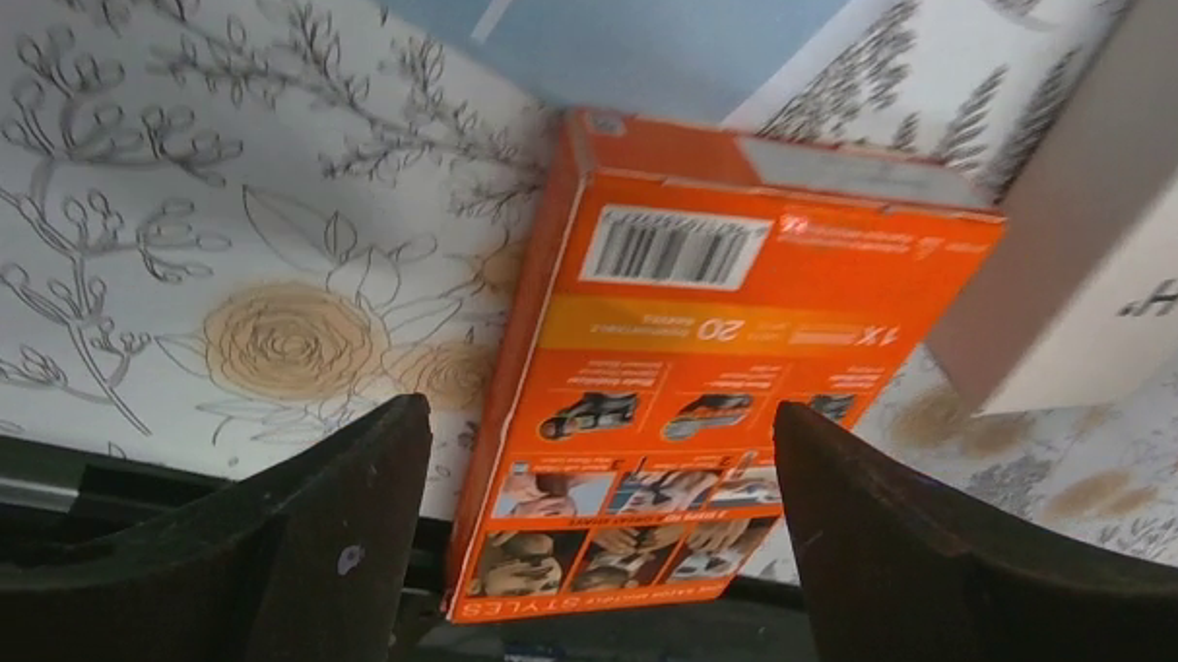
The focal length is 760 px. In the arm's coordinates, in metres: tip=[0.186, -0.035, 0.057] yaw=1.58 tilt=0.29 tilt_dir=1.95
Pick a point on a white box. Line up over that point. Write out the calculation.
White box: pixel (1114, 259)
Spot straight below the gripper: (576, 348)
Gap right in the picture ≈ 0.121 m
Gap up in the picture ≈ 0.010 m
Picture right, in the arm's axes = (cos(yaw), sin(yaw)) = (cos(1.58), sin(1.58)) = (-0.009, 1.000)
Picture up, in the arm's axes = (-sin(yaw), cos(yaw)) = (-1.000, -0.009)
Move = gap right × picture right + gap up × picture up = 0.121 × (-0.009, 1.000) + 0.010 × (-1.000, -0.009) = (-0.011, 0.121) m
New position = tip + move = (0.186, -0.035) + (-0.011, 0.121) = (0.175, 0.086) m
Distance to move = √((-0.011)² + 0.121²) = 0.121 m
Already lined up (within 0.02 m)? 0.121 ≥ 0.02, so no
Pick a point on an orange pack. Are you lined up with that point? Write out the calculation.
Orange pack: pixel (719, 276)
Spot straight below the gripper: (576, 348)
Gap right in the picture ≈ 0.030 m
Gap up in the picture ≈ 0.016 m
Picture right, in the arm's axes = (cos(yaw), sin(yaw)) = (cos(1.58), sin(1.58)) = (-0.009, 1.000)
Picture up, in the arm's axes = (-sin(yaw), cos(yaw)) = (-1.000, -0.009)
Move = gap right × picture right + gap up × picture up = 0.030 × (-0.009, 1.000) + 0.016 × (-1.000, -0.009) = (-0.016, 0.030) m
New position = tip + move = (0.186, -0.035) + (-0.016, 0.030) = (0.170, -0.005) m
Distance to move = √((-0.016)² + 0.030²) = 0.034 m
Lined up (within 0.02 m)? 0.034 ≥ 0.02, so no
